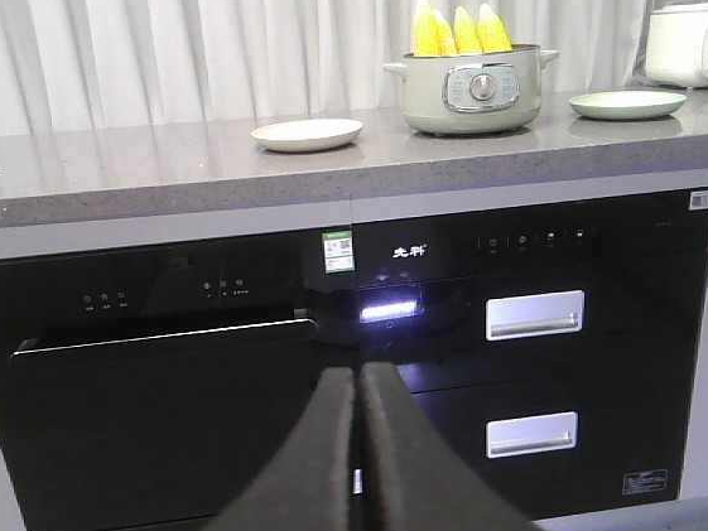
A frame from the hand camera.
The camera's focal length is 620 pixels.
<question>Find the distance between pixel (401, 352) and pixel (401, 463). Answer in cm. Roughly is fine. Format: JSON</question>
<answer>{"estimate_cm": 97}</answer>
<question>Find the distance between pixel (422, 507) and pixel (423, 59). Answer in cm. Roughly is fine. Format: JSON</question>
<answer>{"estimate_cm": 103}</answer>
<question>Find the distance between pixel (630, 351) and pixel (438, 381). Answer in cm. Roughly is fine. Format: JSON</question>
<answer>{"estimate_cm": 34}</answer>
<question>Going by depth from the camera, is pixel (401, 352) the nearer one relative to pixel (422, 507)? Format: JSON</question>
<answer>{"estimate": false}</answer>
<question>depth from camera for pixel (423, 59)
Answer in cm. Roughly is fine. Format: JSON</question>
<answer>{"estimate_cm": 103}</answer>
<question>Compute the depth of pixel (226, 27) in camera coordinates. Answer in cm. Roughly is fine. Format: JSON</question>
<answer>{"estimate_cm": 141}</answer>
<question>Given pixel (401, 463) and pixel (438, 381), return the one closer to the camera. Format: JSON</question>
<answer>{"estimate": "pixel (401, 463)"}</answer>
<question>Looking at this photo, what's the depth of pixel (630, 351) (cm)? Roughly is fine. Format: JSON</question>
<answer>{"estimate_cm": 109}</answer>
